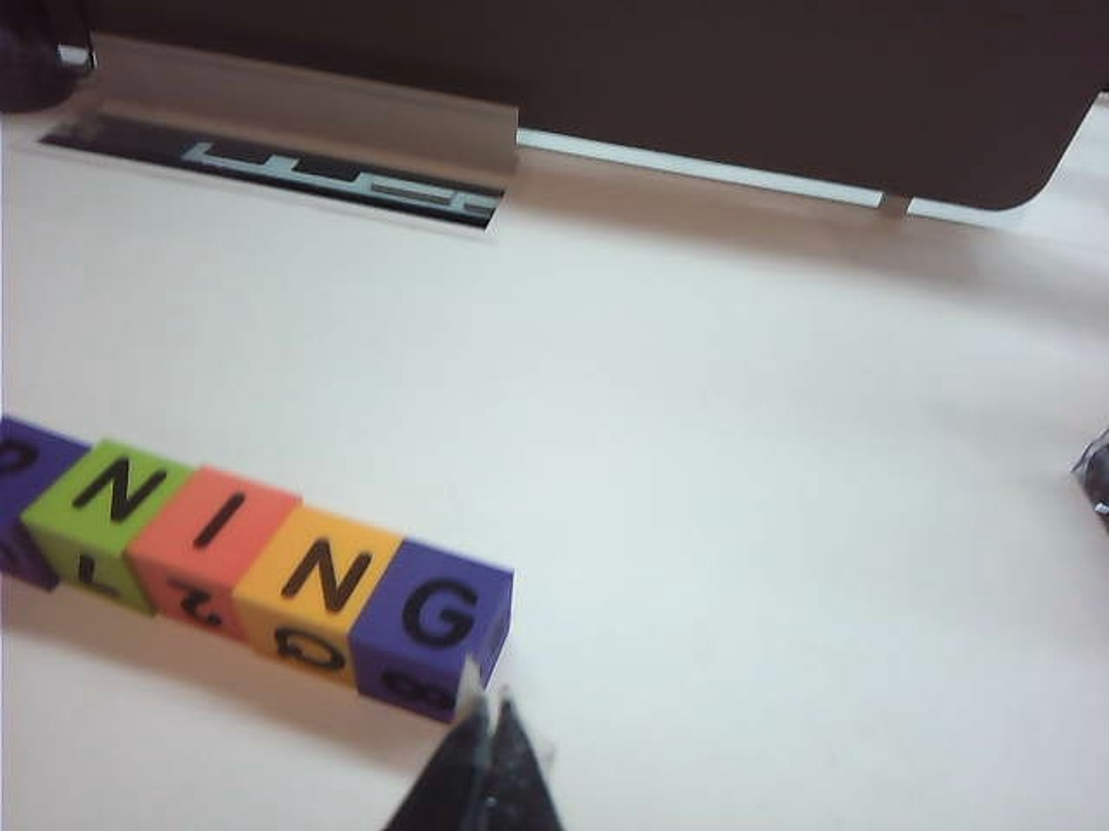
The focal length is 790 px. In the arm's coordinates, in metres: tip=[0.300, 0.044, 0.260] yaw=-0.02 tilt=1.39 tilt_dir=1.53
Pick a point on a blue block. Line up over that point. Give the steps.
Blue block: pixel (37, 457)
Where the gripper would land: below the picture
Error right in the picture ~ -0.215 m
Error up in the picture ~ 0.197 m
Picture right, in the arm's axes = (cos(yaw), sin(yaw)) = (cos(-0.02), sin(-0.02)) = (1.000, -0.020)
Picture up, in the arm's axes = (-sin(yaw), cos(yaw)) = (0.020, 1.000)
Move = error right * picture right + error up * picture up = -0.215 * (1.000, -0.020) + 0.197 * (0.020, 1.000) = (-0.211, 0.201) m
Target = tip + move = (0.300, 0.044) + (-0.211, 0.201) = (0.089, 0.245) m
Distance to move = sqrt((-0.211)**2 + 0.201**2) = 0.291 m
Lined up to begin with (within 0.02 m)? 0.291 >= 0.02, so no
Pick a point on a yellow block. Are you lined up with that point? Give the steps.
Yellow block: pixel (302, 596)
Where the gripper would land: below the picture
Error right in the picture ~ -0.084 m
Error up in the picture ~ 0.136 m
Picture right, in the arm's axes = (cos(yaw), sin(yaw)) = (cos(-0.02), sin(-0.02)) = (1.000, -0.020)
Picture up, in the arm's axes = (-sin(yaw), cos(yaw)) = (0.020, 1.000)
Move = error right * picture right + error up * picture up = -0.084 * (1.000, -0.020) + 0.136 * (0.020, 1.000) = (-0.081, 0.138) m
Target = tip + move = (0.300, 0.044) + (-0.081, 0.138) = (0.219, 0.182) m
Distance to move = sqrt((-0.081)**2 + 0.138**2) = 0.160 m
Lined up (within 0.02 m)? 0.160 >= 0.02, so no
